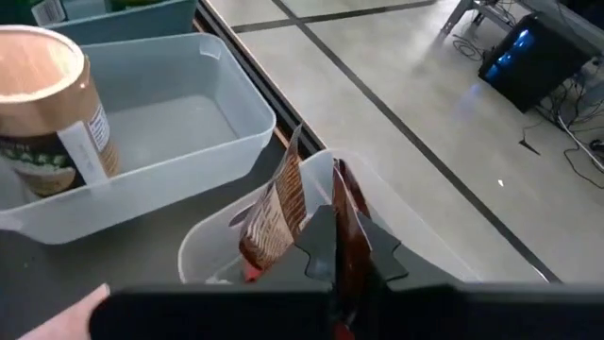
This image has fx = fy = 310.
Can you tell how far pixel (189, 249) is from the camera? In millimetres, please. 159 mm.
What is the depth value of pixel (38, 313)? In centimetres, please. 18.9 cm.
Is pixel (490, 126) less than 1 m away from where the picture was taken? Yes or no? No.
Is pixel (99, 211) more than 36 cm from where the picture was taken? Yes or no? No.
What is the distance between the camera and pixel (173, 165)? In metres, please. 0.202 m.
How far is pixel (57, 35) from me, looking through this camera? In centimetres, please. 17.0 cm.
